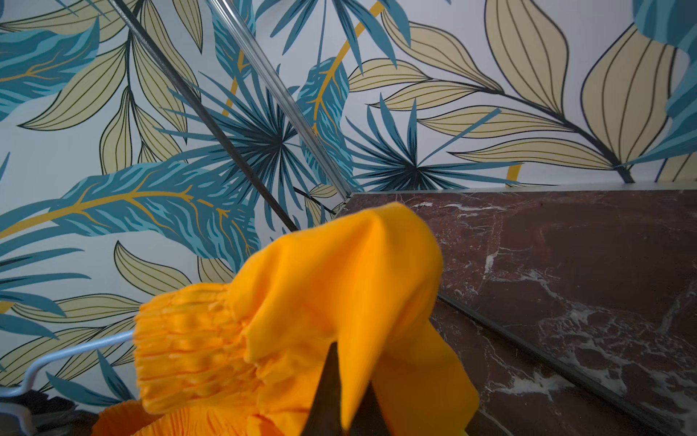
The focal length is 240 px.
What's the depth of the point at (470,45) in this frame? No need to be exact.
The point at (470,45) is at a depth of 0.39 m.
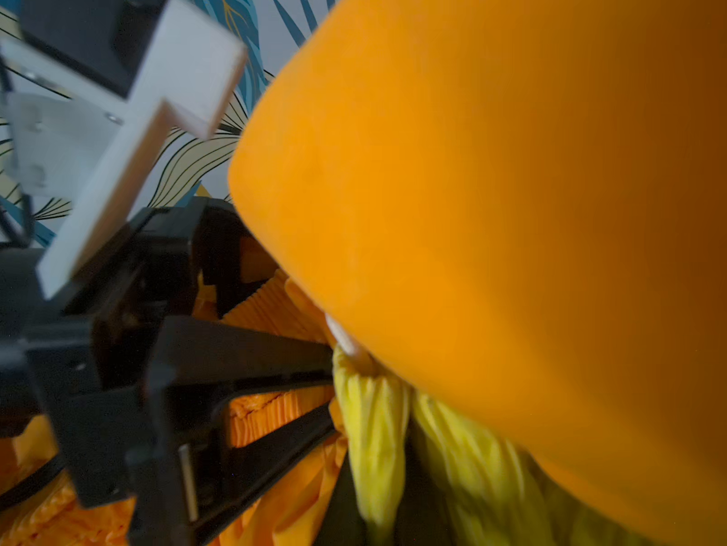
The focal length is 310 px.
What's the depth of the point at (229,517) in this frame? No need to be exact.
The point at (229,517) is at a depth of 0.10 m.
